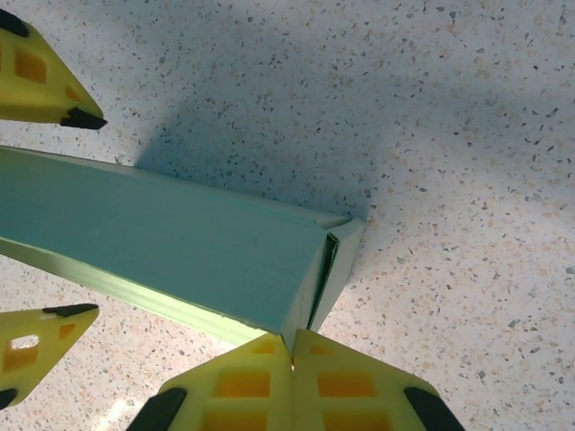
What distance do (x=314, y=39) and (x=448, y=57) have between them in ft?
0.234

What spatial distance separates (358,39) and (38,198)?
6.52 inches

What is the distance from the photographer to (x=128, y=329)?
0.817ft

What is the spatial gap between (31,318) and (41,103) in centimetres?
7.8

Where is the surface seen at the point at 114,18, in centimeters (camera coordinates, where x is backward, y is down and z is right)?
(-23.1, -13.3, -11.6)

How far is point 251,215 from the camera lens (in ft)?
0.323

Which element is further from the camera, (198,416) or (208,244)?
(208,244)

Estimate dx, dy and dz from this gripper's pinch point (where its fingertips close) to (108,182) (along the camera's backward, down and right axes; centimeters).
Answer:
(-1.6, -4.6, -5.8)

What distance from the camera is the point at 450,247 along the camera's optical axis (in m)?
0.182

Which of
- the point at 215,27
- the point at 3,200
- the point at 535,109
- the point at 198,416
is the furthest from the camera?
the point at 215,27

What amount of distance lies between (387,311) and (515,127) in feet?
0.370

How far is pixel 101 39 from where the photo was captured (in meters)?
0.235

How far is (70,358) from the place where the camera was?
10.58 inches

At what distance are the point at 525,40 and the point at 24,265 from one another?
35.9 cm

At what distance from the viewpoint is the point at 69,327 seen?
0.425ft

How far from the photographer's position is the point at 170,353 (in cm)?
24.0

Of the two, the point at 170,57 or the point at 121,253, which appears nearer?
the point at 121,253

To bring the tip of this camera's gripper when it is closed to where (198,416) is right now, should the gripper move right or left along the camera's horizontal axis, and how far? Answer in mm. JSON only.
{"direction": "left", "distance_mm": 16}

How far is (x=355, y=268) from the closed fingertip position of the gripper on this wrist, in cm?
11.0

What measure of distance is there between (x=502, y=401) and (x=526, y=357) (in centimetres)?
2.7

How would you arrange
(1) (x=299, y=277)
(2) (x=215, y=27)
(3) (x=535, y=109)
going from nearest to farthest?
1. (1) (x=299, y=277)
2. (3) (x=535, y=109)
3. (2) (x=215, y=27)

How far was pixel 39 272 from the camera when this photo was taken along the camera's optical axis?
27.0 centimetres

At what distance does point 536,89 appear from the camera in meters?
0.165

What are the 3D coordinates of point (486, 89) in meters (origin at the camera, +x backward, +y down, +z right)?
(-0.171, -0.064, 0.097)

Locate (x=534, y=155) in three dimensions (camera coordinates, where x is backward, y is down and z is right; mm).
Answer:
(-167, -30, 118)

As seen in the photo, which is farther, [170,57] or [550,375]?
[170,57]

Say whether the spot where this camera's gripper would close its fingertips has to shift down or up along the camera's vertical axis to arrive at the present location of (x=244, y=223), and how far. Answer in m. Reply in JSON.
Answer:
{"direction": "up", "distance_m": 0.034}
